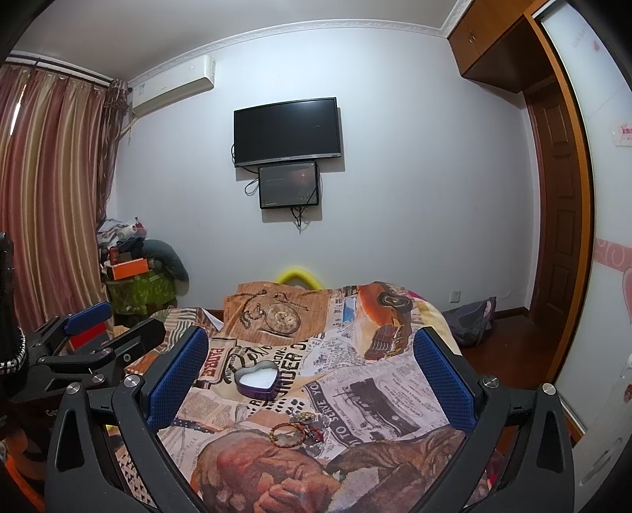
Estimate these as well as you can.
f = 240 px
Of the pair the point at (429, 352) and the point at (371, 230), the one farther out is the point at (371, 230).
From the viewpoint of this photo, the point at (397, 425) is 308 mm away.
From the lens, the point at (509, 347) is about 1245 mm away.
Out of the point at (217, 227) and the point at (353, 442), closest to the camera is the point at (353, 442).
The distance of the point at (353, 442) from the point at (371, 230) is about 1465 mm.
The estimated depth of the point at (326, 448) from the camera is 259 mm.
